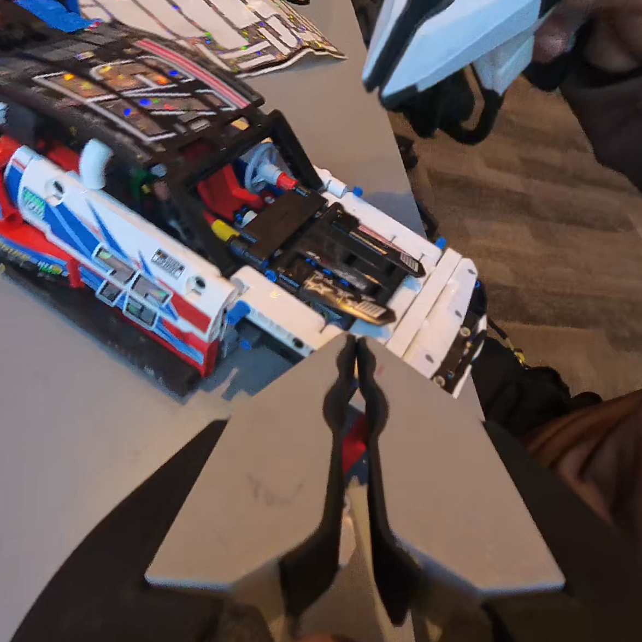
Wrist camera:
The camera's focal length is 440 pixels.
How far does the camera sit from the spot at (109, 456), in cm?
About 16.7 centimetres
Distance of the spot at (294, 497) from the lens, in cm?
About 7.4 centimetres
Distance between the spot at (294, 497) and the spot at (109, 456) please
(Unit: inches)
About 4.8 inches
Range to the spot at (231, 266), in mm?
About 178 millimetres
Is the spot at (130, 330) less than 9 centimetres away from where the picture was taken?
No
